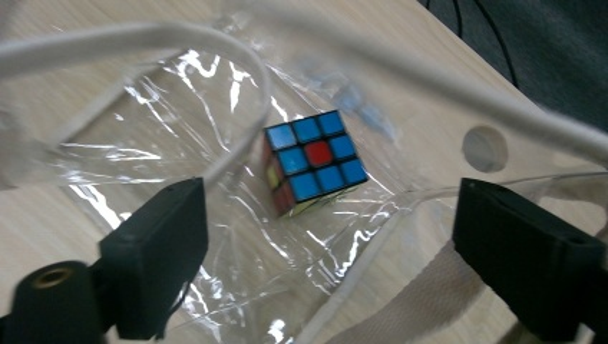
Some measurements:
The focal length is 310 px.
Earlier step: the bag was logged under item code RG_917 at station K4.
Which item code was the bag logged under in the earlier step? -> RG_917
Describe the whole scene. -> A puzzle cube with a mostly blue face and a red centre sits in or on a clear, shiny bag with pale edging, on a light wood-look surface. Two dark gripper fingers reach in from the lower left and right. Dark cables and a dark grey area are visible at the top right.
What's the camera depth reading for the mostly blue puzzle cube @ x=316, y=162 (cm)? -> 21 centimeters
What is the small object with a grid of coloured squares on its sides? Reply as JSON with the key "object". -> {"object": "puzzle cube"}
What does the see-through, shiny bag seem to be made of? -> Clear plastic
